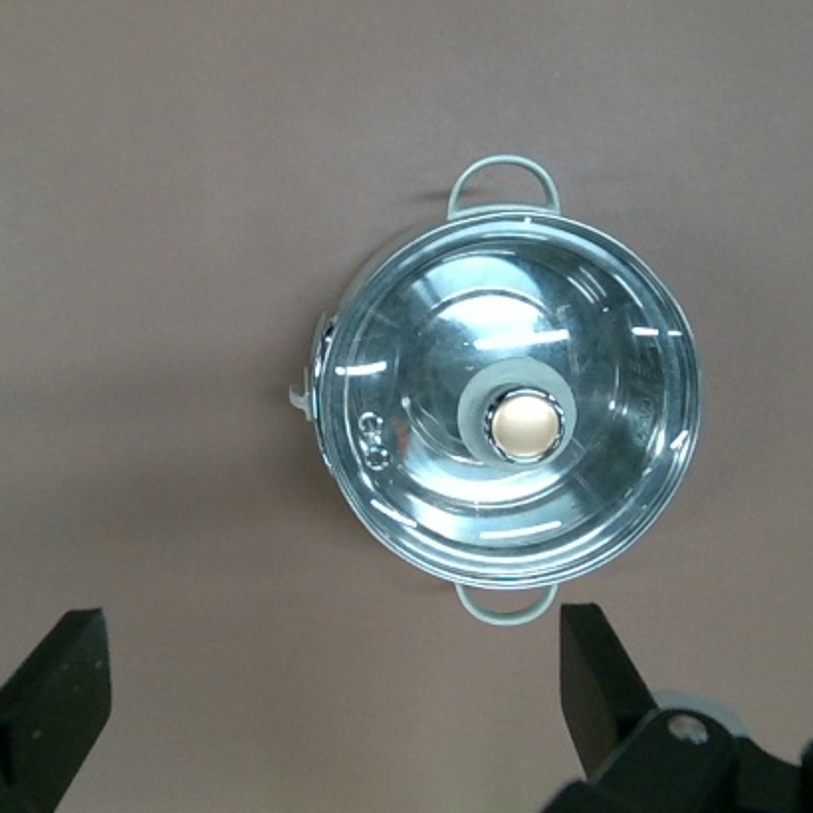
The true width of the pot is 240 millimeters.
